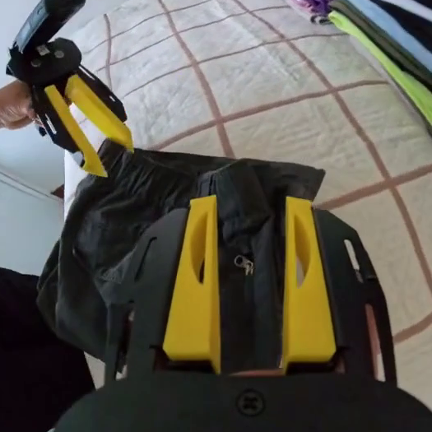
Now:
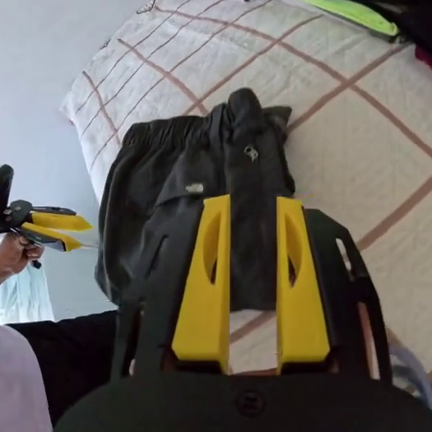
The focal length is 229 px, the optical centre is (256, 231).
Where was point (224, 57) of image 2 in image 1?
[267, 76]
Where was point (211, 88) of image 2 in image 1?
[240, 111]
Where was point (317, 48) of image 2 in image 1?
[372, 122]
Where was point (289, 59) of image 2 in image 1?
[339, 121]
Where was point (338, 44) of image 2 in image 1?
[395, 129]
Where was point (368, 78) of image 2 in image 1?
[410, 186]
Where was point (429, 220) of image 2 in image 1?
[407, 357]
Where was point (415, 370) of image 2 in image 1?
out of view
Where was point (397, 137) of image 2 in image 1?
[413, 267]
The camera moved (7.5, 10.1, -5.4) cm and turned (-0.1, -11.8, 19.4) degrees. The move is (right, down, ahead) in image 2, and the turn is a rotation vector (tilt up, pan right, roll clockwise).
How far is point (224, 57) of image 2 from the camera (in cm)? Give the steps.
In image 1: (267, 76)
Lens distortion: too large to triangulate
Depth by eye ~ 44.1 cm
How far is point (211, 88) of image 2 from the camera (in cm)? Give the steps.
In image 1: (240, 111)
Lens distortion: too large to triangulate
Depth by eye ~ 43.2 cm
